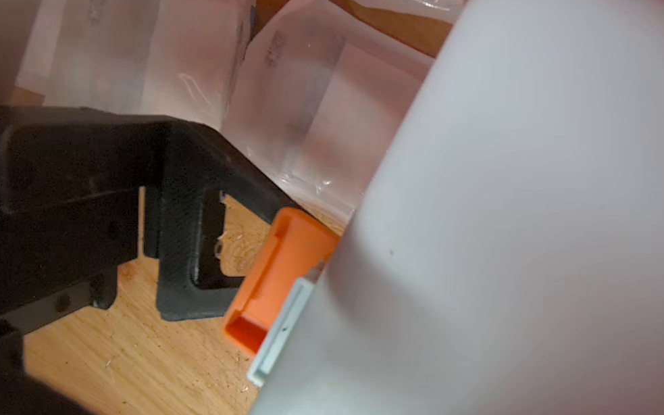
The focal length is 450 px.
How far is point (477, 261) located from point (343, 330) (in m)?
0.03

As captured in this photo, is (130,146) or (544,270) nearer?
(544,270)

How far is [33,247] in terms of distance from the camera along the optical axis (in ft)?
0.46

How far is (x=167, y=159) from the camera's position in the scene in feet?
0.57

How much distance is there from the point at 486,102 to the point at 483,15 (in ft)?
0.05

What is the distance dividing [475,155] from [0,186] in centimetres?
11.0

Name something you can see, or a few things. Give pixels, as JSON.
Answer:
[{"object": "orange latch", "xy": [275, 278]}]

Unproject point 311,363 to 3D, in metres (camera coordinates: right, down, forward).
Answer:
(-0.004, 0.032, 0.099)

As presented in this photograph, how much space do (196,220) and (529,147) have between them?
119 millimetres

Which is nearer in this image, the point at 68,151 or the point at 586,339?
the point at 586,339

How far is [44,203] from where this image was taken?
5.45 inches

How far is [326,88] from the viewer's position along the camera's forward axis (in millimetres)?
268

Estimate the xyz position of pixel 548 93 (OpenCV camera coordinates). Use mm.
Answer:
(41, -20, 82)

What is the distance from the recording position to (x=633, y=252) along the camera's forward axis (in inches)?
2.98

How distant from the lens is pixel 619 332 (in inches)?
3.02

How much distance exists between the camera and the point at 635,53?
0.247ft

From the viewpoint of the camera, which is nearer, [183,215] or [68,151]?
[68,151]

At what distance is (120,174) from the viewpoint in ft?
0.52
